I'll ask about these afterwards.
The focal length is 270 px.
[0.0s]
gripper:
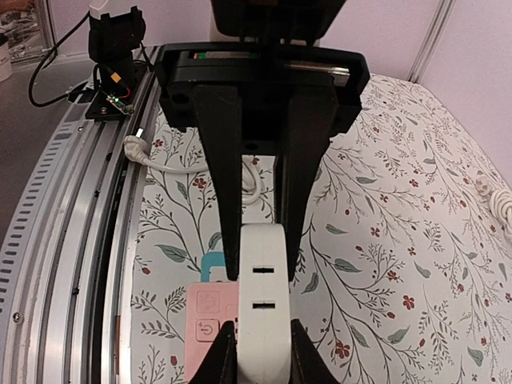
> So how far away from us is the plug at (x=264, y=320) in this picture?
7.7 centimeters
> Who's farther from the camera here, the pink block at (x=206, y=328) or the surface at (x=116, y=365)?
the surface at (x=116, y=365)
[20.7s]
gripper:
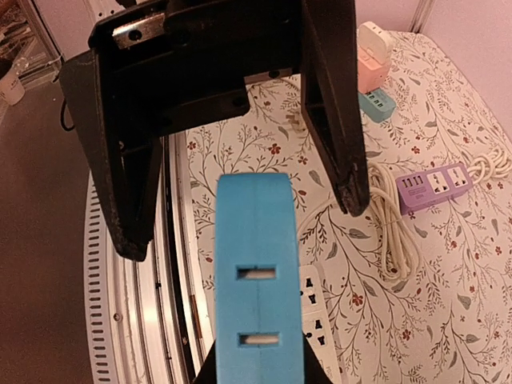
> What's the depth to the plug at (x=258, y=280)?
4.5 centimeters
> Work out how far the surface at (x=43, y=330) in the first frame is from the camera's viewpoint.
17.4 centimeters
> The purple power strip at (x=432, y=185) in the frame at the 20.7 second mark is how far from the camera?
35.1 centimeters
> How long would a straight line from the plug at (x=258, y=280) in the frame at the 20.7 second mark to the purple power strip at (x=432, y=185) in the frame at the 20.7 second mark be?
40.3 centimeters
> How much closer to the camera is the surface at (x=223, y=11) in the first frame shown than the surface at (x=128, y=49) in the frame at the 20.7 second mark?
2.5 centimeters
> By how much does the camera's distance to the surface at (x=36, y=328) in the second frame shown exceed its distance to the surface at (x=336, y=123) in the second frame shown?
19.6 centimeters
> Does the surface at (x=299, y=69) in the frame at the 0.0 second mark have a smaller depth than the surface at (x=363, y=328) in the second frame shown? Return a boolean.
true
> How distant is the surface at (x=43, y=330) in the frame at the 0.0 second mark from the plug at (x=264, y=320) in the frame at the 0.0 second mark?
23.7 centimeters
